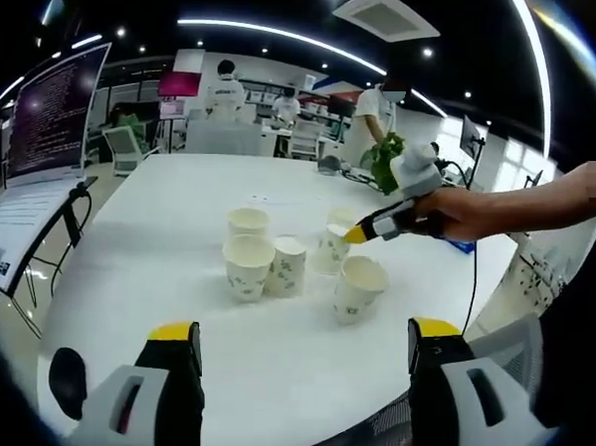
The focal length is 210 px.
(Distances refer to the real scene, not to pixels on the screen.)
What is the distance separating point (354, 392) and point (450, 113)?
255.66 inches

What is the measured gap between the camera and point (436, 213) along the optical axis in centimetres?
25.7

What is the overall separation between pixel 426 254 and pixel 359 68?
17.885 feet

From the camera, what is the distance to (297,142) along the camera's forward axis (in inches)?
114.12

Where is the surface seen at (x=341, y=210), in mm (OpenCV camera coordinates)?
(104, -31, 494)

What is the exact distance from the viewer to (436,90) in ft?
11.49

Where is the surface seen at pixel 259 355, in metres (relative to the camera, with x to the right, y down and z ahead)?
(-0.051, 0.170, 0.229)

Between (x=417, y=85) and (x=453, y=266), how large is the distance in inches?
211.70

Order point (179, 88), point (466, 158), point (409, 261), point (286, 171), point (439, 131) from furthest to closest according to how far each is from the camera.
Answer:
1. point (439, 131)
2. point (466, 158)
3. point (179, 88)
4. point (286, 171)
5. point (409, 261)

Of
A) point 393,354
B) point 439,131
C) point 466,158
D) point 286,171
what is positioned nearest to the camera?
point 393,354

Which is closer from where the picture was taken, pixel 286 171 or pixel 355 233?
pixel 355 233

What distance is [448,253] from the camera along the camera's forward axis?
58.2cm

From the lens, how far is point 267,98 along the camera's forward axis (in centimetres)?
411.4

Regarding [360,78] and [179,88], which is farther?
[360,78]

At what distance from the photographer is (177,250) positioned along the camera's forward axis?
14.26 inches

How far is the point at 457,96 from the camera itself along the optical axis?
319.2 centimetres

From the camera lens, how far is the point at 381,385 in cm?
20.4

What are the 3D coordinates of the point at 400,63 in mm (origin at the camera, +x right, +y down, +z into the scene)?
(2172, -3471, 3141)

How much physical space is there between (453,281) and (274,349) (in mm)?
498

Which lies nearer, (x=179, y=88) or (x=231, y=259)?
(x=231, y=259)

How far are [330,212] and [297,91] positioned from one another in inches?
199.99

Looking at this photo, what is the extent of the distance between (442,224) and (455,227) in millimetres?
23

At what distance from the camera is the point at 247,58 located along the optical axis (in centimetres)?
354.0
